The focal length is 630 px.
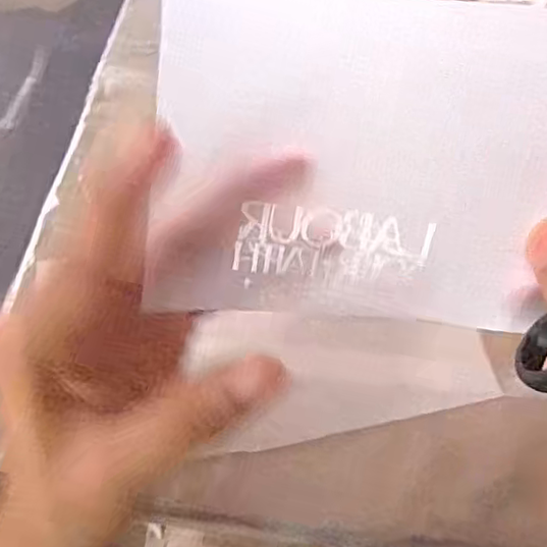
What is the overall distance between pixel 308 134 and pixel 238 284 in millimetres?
53

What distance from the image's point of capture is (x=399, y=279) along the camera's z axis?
8.24 inches

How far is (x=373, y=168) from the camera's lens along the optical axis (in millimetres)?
193

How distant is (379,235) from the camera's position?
20.2 cm

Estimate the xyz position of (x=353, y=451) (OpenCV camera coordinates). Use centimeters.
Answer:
(4.2, 9.1, 33.6)

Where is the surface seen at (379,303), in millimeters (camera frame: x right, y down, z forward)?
(36, 10, 214)

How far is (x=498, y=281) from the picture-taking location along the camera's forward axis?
205 mm

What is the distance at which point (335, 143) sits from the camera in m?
0.191

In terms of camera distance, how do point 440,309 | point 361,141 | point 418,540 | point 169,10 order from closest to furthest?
point 169,10
point 361,141
point 440,309
point 418,540

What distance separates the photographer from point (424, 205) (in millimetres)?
198

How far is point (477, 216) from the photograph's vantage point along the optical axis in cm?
19.7

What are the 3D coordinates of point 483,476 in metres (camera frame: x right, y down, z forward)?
(0.106, 0.101, 0.322)

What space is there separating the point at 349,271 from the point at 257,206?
0.038m

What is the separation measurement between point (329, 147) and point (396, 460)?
0.200m

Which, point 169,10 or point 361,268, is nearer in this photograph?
point 169,10

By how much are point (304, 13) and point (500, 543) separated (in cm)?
26.1

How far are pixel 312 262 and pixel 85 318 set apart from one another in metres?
0.070

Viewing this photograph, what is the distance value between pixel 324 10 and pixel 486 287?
0.103 meters

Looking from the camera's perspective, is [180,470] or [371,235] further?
[180,470]

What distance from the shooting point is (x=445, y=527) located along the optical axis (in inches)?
12.42

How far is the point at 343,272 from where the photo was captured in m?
0.208

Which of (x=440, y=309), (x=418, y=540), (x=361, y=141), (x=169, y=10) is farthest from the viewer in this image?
(x=418, y=540)

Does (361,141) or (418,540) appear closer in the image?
(361,141)
